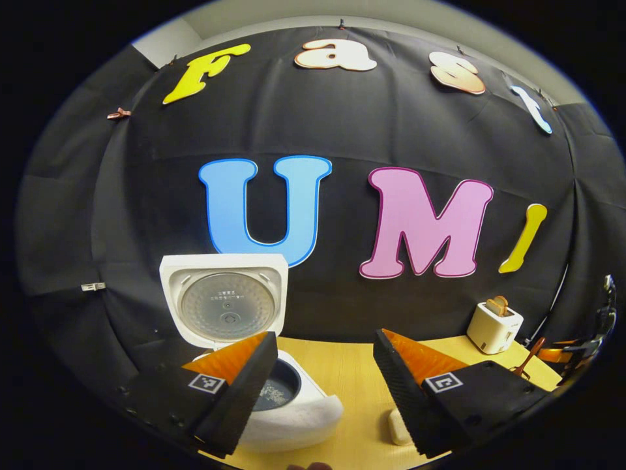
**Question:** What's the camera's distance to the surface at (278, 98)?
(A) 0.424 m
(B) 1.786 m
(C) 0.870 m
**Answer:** (A) 0.424 m

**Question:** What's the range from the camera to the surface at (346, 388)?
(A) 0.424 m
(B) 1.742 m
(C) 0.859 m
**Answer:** (A) 0.424 m

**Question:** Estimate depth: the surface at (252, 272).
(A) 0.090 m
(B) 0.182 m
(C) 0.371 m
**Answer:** (C) 0.371 m

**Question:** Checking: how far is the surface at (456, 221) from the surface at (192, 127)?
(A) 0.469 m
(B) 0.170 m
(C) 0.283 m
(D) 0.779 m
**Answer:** (D) 0.779 m

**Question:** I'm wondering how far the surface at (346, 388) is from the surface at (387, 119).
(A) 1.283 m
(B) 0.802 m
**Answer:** (B) 0.802 m

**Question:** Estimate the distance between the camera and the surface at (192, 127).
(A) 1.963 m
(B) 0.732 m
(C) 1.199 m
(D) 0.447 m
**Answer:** (D) 0.447 m

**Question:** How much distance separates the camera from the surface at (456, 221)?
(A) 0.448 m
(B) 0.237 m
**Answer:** (A) 0.448 m

